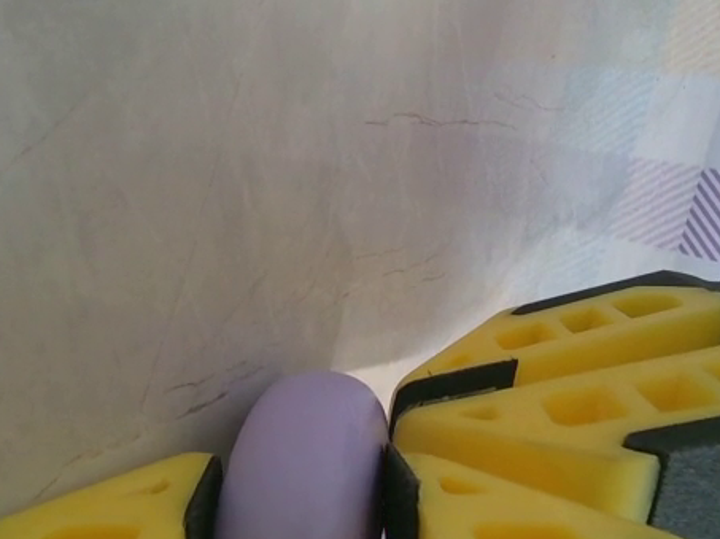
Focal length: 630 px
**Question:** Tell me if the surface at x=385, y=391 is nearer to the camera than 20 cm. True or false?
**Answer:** true

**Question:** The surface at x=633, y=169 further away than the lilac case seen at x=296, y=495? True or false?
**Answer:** true

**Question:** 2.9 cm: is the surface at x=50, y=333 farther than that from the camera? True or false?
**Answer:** true

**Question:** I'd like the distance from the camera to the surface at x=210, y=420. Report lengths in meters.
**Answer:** 0.095 m

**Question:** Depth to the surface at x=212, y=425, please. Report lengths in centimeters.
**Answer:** 9.5 cm

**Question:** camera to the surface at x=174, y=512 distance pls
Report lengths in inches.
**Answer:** 2.8 in

